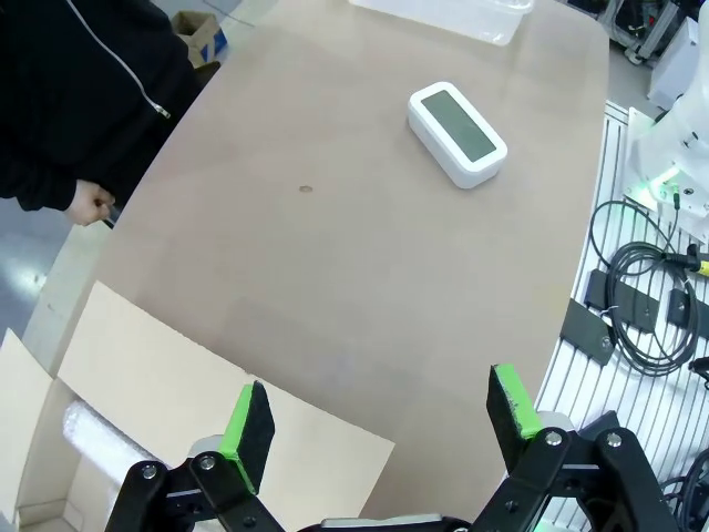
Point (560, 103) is 0.00 m above the table.
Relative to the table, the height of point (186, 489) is 0.35 m.
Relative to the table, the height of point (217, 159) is 0.00 m.
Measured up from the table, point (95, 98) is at 0.09 m.
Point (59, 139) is 0.07 m above the table.
